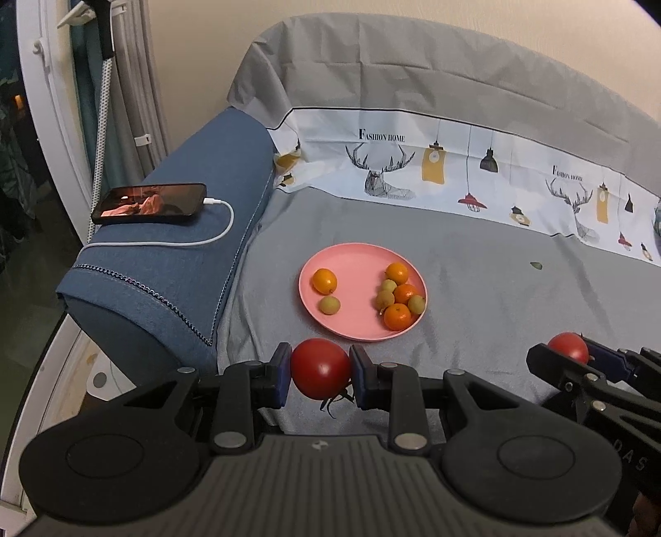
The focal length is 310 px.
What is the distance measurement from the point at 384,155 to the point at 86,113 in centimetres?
87.9

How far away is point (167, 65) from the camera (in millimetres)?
777

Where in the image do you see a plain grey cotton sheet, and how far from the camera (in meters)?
[475, 289], 0.501 meters

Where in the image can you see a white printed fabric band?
(455, 173)

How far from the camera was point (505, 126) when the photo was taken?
671 millimetres

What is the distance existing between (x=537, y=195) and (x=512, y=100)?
11.05 inches

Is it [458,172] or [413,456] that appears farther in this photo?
[458,172]

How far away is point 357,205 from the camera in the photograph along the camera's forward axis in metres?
0.67

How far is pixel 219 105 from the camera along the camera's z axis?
35.16 inches

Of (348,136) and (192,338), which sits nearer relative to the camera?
(192,338)

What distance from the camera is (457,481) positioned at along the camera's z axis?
45 mm

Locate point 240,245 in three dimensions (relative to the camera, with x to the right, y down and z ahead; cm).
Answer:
(-13.6, -5.0, 49.4)

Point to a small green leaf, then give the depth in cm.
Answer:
(536, 265), 54.7 cm

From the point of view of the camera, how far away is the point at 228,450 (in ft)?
0.19

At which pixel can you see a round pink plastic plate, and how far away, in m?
[355, 289], 0.485 m

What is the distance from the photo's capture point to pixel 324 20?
579 mm

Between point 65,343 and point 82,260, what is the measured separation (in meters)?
0.85

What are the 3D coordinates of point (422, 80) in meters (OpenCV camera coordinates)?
(0.251, -0.493, 0.632)

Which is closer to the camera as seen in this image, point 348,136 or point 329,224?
point 329,224

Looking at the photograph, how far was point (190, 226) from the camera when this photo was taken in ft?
1.18

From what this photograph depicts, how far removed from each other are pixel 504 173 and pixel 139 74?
1156 mm
